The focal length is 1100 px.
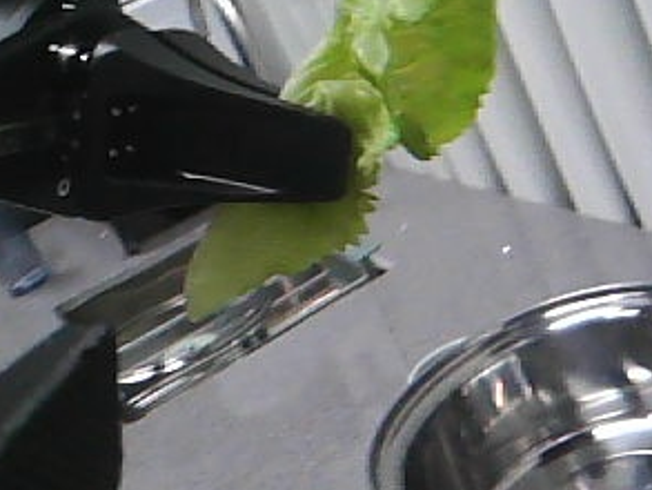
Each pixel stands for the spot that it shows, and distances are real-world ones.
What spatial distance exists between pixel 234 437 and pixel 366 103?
2.658 ft

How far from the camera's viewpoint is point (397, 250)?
1372 millimetres

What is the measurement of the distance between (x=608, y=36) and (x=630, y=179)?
160 millimetres

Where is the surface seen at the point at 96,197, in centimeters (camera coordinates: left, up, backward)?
(6.4, 1.4, -31.8)

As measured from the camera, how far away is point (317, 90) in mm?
327

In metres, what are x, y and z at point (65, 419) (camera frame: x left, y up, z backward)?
(0.023, -0.015, -0.104)

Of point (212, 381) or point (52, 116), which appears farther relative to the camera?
point (212, 381)

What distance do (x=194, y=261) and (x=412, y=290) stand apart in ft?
2.959

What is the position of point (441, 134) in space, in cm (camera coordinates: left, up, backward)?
(-3.5, 3.3, -33.4)

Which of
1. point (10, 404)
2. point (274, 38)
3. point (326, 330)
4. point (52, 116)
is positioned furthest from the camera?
point (274, 38)

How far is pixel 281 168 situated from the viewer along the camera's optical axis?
31.4 centimetres

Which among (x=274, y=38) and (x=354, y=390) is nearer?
(x=354, y=390)

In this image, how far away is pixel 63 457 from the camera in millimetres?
104

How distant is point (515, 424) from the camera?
0.700 m

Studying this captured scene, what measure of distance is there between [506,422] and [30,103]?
460 millimetres

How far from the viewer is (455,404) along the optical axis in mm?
692

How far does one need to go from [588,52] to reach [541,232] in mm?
293

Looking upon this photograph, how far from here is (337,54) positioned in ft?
1.095

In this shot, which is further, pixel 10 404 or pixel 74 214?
pixel 74 214

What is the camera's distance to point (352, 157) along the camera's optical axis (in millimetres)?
319

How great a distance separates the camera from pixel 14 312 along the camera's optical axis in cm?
166.4

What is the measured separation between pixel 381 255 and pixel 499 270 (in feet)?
0.683

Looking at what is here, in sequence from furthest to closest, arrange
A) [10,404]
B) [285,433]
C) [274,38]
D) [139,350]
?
1. [274,38]
2. [139,350]
3. [285,433]
4. [10,404]
